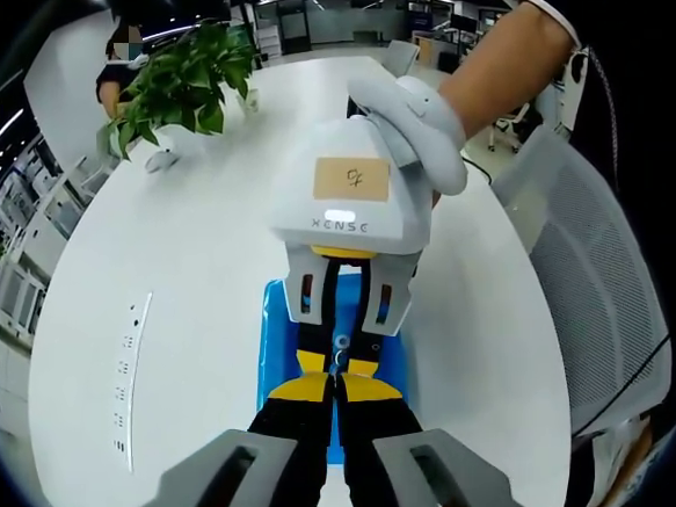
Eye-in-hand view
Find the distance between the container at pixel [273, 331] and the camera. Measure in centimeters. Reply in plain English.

The distance from the camera to the container at pixel [273, 331] is 21.6 cm.

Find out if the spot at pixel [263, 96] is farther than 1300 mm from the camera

no

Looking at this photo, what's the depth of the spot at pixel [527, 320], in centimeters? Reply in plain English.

The z-distance from the camera to the spot at pixel [527, 320] is 23.0 cm.

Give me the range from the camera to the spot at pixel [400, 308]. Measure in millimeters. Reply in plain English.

Looking through the camera, the spot at pixel [400, 308] is about 149 mm away.

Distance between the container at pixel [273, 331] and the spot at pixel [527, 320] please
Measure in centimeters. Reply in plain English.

The Euclidean distance from the container at pixel [273, 331] to the spot at pixel [527, 320] measures 29.8 cm.

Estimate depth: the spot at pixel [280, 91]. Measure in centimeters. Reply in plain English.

In this image, the depth of the spot at pixel [280, 91] is roughly 77.9 cm.

